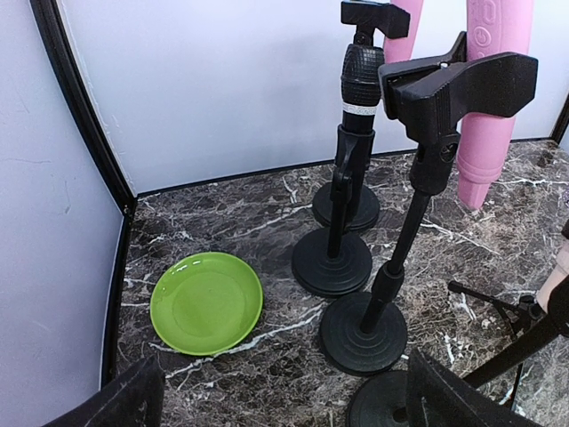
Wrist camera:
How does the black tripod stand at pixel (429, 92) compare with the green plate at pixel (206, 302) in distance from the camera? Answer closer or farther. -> Closer.
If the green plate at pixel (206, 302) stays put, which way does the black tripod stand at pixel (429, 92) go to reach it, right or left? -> Left.
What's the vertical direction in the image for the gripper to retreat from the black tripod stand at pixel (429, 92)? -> Down.
